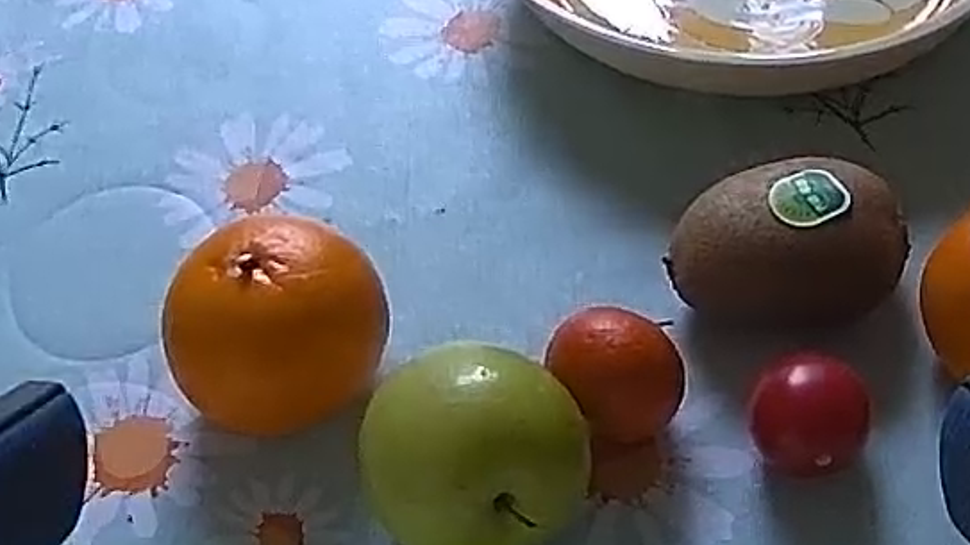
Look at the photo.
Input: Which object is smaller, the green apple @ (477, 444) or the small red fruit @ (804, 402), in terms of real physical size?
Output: The small red fruit
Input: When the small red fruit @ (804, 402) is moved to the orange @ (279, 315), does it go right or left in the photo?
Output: Left
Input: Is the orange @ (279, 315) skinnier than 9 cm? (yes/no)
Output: Yes
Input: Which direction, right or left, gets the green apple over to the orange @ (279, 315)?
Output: Left
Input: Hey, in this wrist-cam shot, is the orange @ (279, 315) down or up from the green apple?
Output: Up
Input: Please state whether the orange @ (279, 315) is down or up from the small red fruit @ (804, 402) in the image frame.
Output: Up
